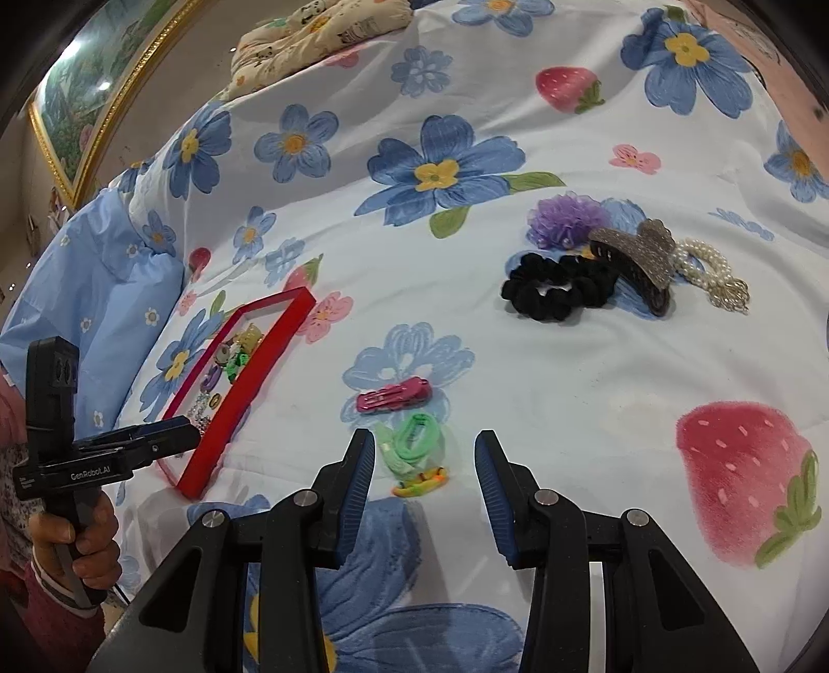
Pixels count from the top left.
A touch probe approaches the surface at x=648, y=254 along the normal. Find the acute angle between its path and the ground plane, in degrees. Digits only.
78
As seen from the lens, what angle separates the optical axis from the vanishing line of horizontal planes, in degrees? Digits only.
41
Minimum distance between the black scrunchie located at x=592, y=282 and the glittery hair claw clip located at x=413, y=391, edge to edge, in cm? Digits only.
8
